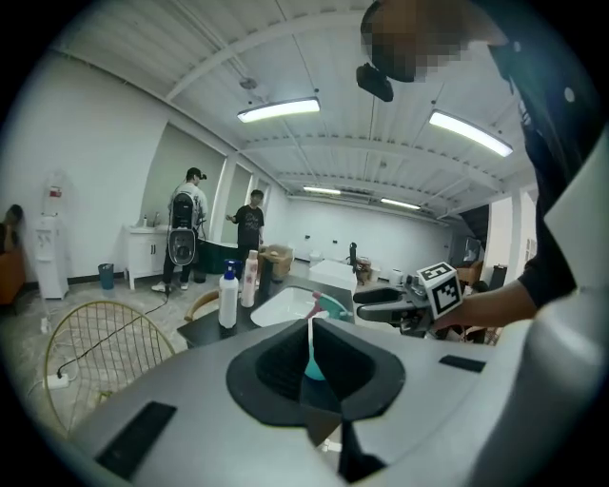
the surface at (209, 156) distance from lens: 89 inches.
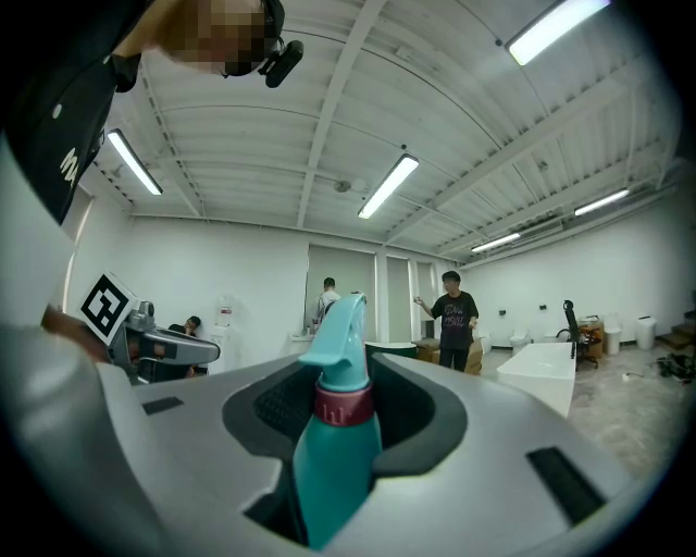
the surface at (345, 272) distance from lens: 128 inches.
